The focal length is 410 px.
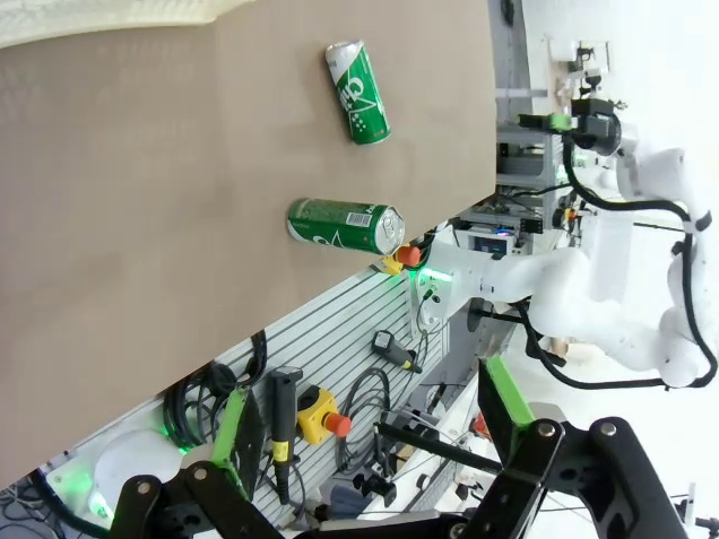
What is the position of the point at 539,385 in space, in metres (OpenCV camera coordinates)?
(1.580, 1.016, 3.263)

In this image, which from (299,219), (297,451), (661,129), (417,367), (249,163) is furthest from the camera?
(661,129)

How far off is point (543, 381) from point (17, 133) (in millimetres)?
3761

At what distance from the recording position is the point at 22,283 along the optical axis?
24.9 centimetres

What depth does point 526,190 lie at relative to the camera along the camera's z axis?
8.537 feet

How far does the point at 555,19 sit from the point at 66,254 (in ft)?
14.752

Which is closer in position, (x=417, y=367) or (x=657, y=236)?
(x=417, y=367)

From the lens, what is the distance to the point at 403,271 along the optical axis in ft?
3.108

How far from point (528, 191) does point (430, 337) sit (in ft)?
6.310

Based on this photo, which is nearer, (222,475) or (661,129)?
(222,475)

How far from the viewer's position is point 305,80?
18.06 inches

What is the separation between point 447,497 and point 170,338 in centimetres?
116.7

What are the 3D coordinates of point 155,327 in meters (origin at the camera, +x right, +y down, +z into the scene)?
(-0.196, 0.055, 0.359)

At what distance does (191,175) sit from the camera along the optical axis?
36.6cm

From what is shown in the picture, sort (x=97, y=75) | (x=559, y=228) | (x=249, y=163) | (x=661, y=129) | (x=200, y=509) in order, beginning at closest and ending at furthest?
1. (x=200, y=509)
2. (x=97, y=75)
3. (x=249, y=163)
4. (x=559, y=228)
5. (x=661, y=129)

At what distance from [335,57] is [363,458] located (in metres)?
0.866

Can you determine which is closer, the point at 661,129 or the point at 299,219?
the point at 299,219

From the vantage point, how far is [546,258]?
85.5 cm

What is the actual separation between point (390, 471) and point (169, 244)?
77.5 centimetres

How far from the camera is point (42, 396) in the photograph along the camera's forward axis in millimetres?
268

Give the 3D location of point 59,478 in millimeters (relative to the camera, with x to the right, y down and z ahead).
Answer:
(-378, 261, 367)

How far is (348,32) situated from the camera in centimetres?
49.7

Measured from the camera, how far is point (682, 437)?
2380 millimetres
